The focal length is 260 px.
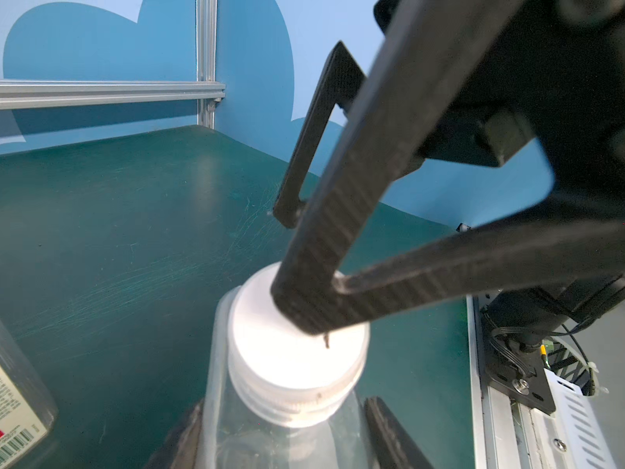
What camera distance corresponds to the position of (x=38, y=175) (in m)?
0.346

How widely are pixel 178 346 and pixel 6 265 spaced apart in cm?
18.6

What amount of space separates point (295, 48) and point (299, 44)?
0.41 inches

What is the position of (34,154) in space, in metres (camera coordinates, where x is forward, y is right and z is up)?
(0.383, -0.430, 0.115)

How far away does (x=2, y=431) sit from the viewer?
0.117m

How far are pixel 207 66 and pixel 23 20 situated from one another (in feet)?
1.070

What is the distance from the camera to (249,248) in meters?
0.343

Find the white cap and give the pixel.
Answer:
[288, 353]

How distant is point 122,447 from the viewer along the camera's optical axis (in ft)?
0.500

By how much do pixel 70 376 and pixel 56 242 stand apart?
160 millimetres

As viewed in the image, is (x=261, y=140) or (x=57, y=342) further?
(x=261, y=140)

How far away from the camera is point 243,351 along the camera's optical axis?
0.065 metres

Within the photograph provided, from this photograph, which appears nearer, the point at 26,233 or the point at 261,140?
the point at 26,233

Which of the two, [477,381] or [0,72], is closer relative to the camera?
[477,381]

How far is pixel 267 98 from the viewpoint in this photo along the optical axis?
630mm

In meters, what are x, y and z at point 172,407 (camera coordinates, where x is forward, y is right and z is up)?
(0.179, -0.105, -0.120)

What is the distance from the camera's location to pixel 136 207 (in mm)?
347

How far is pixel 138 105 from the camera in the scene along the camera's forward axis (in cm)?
53.9
